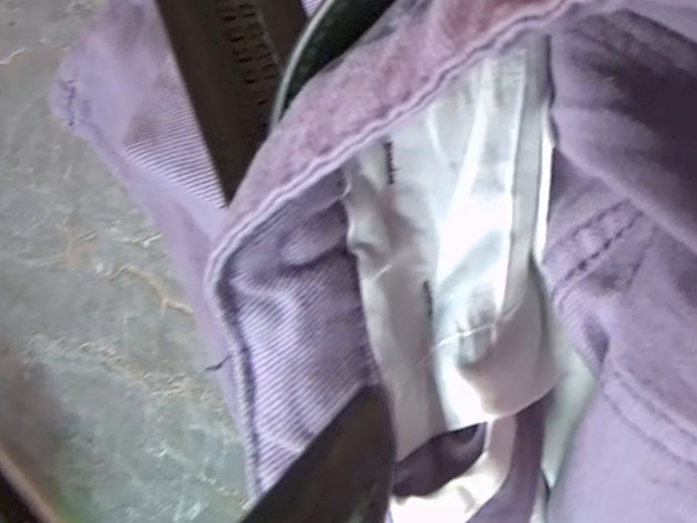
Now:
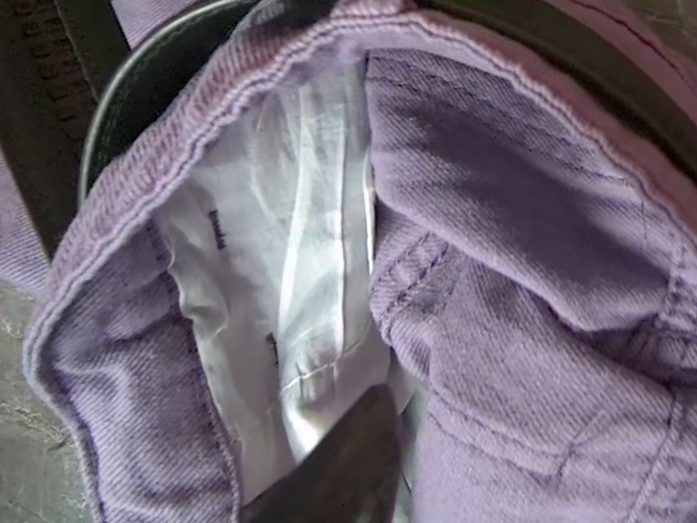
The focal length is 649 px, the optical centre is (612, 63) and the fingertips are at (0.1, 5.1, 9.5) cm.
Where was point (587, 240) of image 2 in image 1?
out of view
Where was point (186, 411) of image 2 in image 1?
[345, 352]
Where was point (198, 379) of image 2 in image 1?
[359, 319]
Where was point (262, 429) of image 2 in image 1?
[415, 382]
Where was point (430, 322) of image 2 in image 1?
[612, 298]
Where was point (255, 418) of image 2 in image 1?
[409, 370]
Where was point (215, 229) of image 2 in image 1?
[387, 163]
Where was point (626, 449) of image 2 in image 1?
out of view
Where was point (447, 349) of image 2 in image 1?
[633, 330]
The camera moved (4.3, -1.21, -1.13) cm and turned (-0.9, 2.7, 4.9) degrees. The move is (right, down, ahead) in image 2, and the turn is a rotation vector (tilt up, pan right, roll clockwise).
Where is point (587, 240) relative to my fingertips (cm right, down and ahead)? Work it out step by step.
Match in image 1: out of view, so can't triangulate
Depth by eye ≈ 17.1 cm
Right of the camera ≈ -0.7 cm
Down from the camera ≈ 4.3 cm
Offset = (right, down, depth) - fingertips = (-0.7, 4.3, 17.1) - (0.1, 5.1, 9.5) = (-0.8, -0.8, 7.6) cm
Between the fingers? no
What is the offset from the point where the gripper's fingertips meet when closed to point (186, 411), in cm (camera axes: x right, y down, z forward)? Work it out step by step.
Match in image 1: (345, 352)
Lens distortion: small
With the camera's turn undone = (345, 352) rotated by (0.9, -2.7, -4.9) degrees = (336, 369)
Parallax in x = 336 - 186 = 150 px
Pixels from centre = 336 - 612 = -276 px
Depth = (focal length · move right - pixels from centre · move ahead) / parallax = (649 · 4.3 - (-276) · (-1.13)) / 150 = (2790.7 - 311.88) / 150 = 2478.82 / 150 = 16.5 cm
Right of the camera ≈ -10.9 cm
Down from the camera ≈ 8.3 cm
Offset = (right, down, depth) - fingertips = (-10.9, 8.3, 16.5) - (0.1, 5.1, 9.5) = (-11.0, 3.2, 7.0) cm
Between the fingers? no
